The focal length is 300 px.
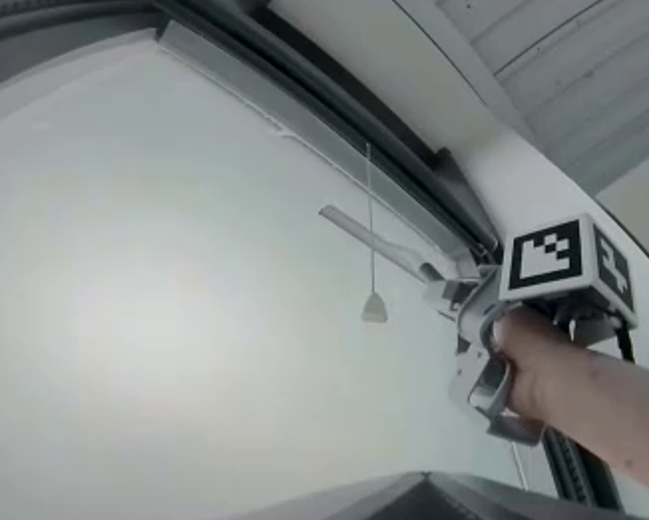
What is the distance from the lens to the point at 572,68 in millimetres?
1134

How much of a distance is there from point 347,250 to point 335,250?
0.025 meters

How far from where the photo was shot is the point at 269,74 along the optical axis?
462mm

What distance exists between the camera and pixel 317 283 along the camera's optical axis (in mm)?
334

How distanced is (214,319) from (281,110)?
0.405m

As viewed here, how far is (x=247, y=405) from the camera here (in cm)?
20.0

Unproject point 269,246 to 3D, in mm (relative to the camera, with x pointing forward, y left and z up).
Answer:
(329, 57, 15)

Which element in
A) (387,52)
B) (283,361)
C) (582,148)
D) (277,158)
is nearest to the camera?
(283,361)

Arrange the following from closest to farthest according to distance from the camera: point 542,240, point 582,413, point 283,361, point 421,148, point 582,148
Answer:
point 582,413, point 542,240, point 283,361, point 421,148, point 582,148

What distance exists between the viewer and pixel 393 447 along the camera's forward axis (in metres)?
0.235

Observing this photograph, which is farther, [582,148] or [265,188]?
[582,148]

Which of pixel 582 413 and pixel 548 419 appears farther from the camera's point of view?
pixel 548 419

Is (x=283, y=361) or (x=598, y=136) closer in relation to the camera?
(x=283, y=361)

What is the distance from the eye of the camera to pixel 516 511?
0.047 metres

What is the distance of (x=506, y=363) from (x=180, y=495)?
22.1 centimetres

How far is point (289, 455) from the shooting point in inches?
7.38

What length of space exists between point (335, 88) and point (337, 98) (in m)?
0.021

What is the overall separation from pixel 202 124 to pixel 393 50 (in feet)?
3.156

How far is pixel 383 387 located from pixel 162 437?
20.1cm

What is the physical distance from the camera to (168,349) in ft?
0.648

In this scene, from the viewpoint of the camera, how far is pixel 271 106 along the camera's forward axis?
51.4 centimetres

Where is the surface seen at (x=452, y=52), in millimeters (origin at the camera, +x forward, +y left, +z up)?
(1066, -441, 859)

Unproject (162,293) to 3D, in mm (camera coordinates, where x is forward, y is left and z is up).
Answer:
(223, 119, -20)
